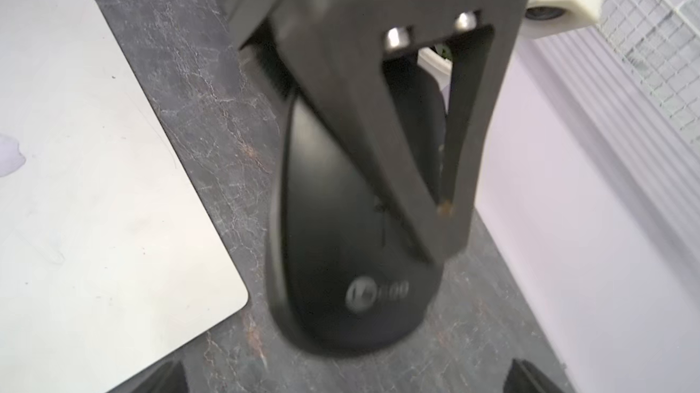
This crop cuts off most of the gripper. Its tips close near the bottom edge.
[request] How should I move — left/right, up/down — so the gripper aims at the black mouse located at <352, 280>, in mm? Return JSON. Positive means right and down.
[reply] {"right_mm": 2, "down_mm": -30}
